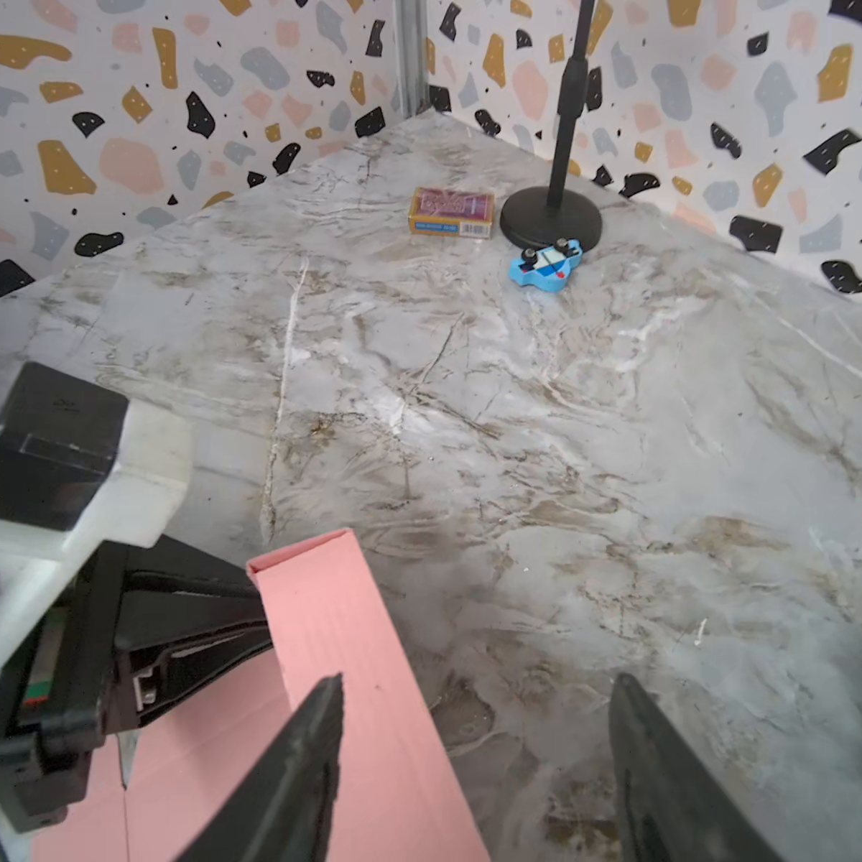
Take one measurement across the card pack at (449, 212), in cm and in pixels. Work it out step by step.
Actual size ≈ 9.1 cm
Endpoints: (410, 210), (494, 215)
Size in the image = √((494 − 410)² + (215 − 210)²) = 84 px
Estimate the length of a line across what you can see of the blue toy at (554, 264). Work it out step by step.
Actual size ≈ 5.5 cm
Endpoints: (520, 255), (573, 269)
Size in the image = √((573 − 520)² + (269 − 255)²) = 55 px
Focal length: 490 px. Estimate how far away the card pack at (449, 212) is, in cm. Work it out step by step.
Distance from the camera = focal length × actual size / size in the image = 490 × 9.1 / 84 = 53.1 cm
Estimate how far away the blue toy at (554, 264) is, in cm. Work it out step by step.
Distance from the camera = focal length × actual size / size in the image = 490 × 5.5 / 55 = 49.0 cm
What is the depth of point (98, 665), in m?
0.157
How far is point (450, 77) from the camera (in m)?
0.705
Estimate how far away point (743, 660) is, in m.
0.286
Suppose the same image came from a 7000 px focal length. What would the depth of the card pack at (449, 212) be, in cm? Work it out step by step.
Distance from the camera = focal length × actual size / size in the image = 7000 × 9.1 / 84 = 758.3 cm
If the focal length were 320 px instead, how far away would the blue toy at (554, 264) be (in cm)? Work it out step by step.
Distance from the camera = focal length × actual size / size in the image = 320 × 5.5 / 55 = 32.0 cm
